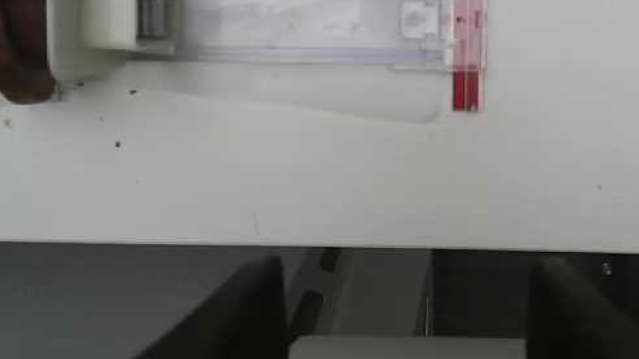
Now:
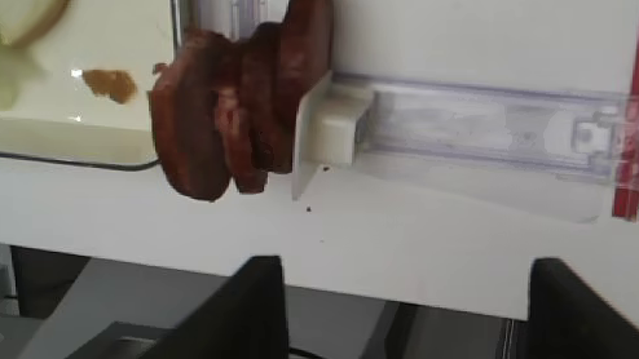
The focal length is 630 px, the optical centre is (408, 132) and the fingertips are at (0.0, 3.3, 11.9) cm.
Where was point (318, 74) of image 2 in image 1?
out of view
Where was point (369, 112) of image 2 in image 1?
[169, 6]
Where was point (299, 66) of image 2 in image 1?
out of view
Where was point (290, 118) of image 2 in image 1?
out of view
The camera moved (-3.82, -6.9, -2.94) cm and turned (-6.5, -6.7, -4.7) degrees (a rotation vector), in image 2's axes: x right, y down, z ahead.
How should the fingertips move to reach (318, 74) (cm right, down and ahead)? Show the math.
Same point in image 1: out of view, so can't triangulate
Estimated depth ≈ 23.9 cm
Right of the camera = (x − centre x) × depth ÷ focal length = (318 − 408) × 23.9 ÷ 630 = -3.4 cm
Down from the camera = (y − centre y) × depth ÷ focal length = (74 − 132) × 23.9 ÷ 630 = -2.2 cm
From the fingertips = (right, down, depth) − fingertips = (-3.4, -2.2, 23.9) − (0.0, 3.3, 11.9) = (-3.4, -5.5, 12.0) cm
Is that point where the fingertips would close? no
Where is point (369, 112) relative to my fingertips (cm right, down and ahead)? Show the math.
Same point in image 1: (169, 6)
Lens distortion: small
With the camera's turn undone = (169, 6) rotated by (6.5, 6.7, 4.7) degrees = (258, -81)
Parallax in y = -81 − 112 = -193 px
Pixels from centre = -81 − 132 = -213 px
Depth = (focal length × move down − pixels from centre × move ahead) ÷ parallax = (630 × (-6.9) − (-213) × (-2.94)) ÷ (-193) = (-4347 − 626.22) ÷ (-193) = -4973.22 ÷ (-193) = 25.8 cm
Right of the camera = (x − centre x) × depth ÷ focal length = (369 − 408) × 25.8 ÷ 630 = -1.6 cm
Down from the camera = (y − centre y) × depth ÷ focal length = (112 − 132) × 25.8 ÷ 630 = -0.8 cm
From the fingertips = (right, down, depth) − fingertips = (-1.6, -0.8, 25.8) − (0.0, 3.3, 11.9) = (-1.6, -4.1, 13.9) cm
Is that point where the fingertips would close? no
